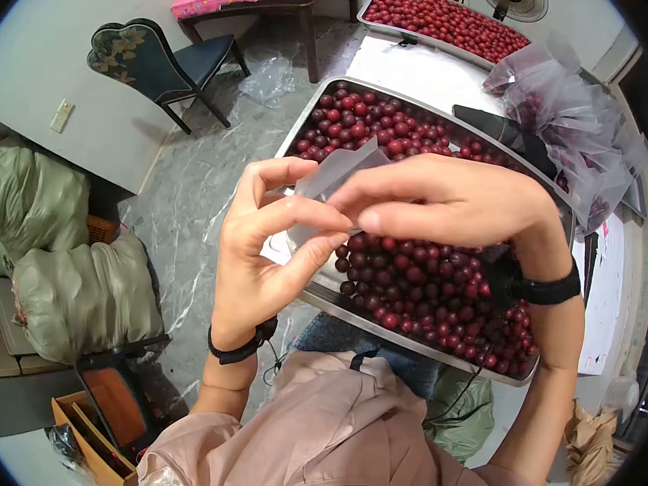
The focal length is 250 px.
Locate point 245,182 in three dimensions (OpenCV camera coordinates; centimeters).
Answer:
(-5.5, -4.3, 16.6)

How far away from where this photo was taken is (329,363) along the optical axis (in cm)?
47.5

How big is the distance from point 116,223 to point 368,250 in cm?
185.1

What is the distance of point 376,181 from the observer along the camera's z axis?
152 millimetres

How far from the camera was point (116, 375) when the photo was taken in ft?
2.371

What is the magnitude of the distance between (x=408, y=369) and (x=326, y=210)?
0.493 m

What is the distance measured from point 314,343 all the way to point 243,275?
1.426 ft

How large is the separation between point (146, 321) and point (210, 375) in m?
1.243

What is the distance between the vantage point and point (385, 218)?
0.474 feet

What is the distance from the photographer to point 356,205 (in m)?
0.170

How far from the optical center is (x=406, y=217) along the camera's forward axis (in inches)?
5.39

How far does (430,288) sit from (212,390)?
33.5cm

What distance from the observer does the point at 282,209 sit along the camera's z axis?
0.147m

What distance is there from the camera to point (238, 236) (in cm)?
14.7

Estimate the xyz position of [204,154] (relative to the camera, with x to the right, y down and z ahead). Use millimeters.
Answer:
(-762, -570, 1402)

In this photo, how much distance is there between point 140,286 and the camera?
1100 mm

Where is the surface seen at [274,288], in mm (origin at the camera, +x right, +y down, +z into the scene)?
(-33, 30, 162)
